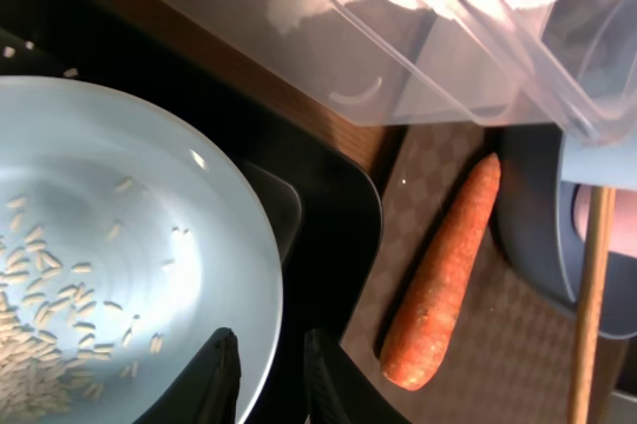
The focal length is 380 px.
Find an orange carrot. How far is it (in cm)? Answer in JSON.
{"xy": [414, 346], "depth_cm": 18.3}
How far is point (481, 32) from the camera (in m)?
0.080
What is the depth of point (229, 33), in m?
0.140
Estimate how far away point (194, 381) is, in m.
0.070
